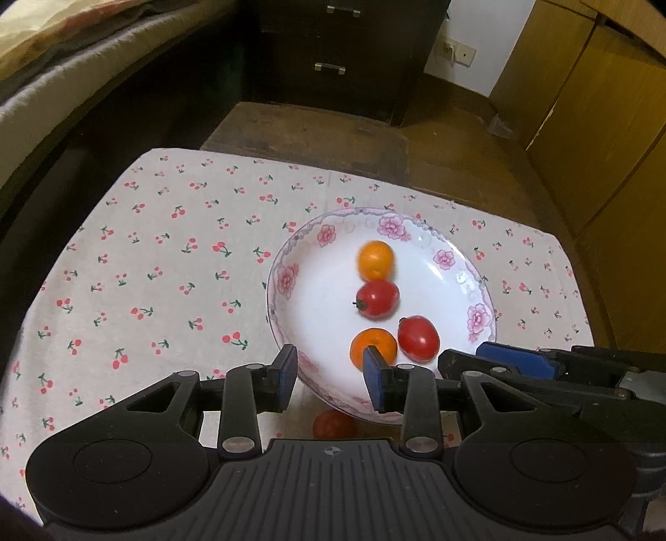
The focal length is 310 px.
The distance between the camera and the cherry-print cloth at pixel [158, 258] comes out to 25 cm.
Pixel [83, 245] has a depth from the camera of 23 cm.
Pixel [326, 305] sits 25 cm from the camera.
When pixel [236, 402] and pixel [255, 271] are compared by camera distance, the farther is pixel [255, 271].
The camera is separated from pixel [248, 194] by 31 cm.
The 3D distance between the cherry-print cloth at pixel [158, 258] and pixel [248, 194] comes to 11 cm.
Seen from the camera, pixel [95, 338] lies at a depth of 19 cm.
